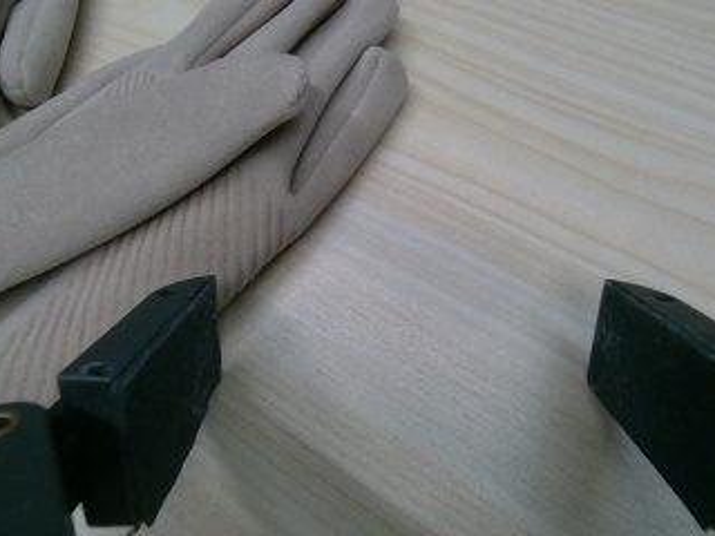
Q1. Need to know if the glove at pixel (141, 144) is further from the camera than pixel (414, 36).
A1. No

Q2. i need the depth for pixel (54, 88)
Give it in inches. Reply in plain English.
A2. Pixel (54, 88) lies at roughly 6.2 inches from the camera.

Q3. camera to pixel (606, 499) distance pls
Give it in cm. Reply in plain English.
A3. The depth of pixel (606, 499) is 9.5 centimeters.

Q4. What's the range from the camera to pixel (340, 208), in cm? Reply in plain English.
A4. From the lens, pixel (340, 208) is about 12.8 centimeters away.

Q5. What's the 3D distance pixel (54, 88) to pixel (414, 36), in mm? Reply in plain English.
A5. From pixel (54, 88) to pixel (414, 36) it is 119 millimeters.

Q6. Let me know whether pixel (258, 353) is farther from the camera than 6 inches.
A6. No

